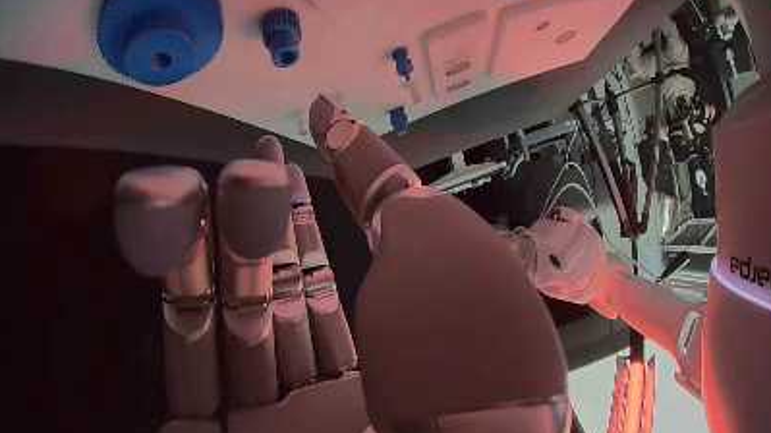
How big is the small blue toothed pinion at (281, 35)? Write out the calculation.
Physical span ≈ 2.5 cm
Edges: (281, 10), (281, 66)
Span in pixels = 66 − 10 = 56 px
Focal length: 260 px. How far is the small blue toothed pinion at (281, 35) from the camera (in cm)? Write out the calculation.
Depth = focal length × physical span / span in pixels = 260 × 2.5 / 56 = 11.6 cm
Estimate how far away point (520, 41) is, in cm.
18.6
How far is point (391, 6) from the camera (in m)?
0.14
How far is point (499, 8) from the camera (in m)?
0.15
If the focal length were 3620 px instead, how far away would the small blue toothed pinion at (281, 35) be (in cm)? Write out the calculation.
Depth = focal length × physical span / span in pixels = 3620 × 2.5 / 56 = 161.6 cm
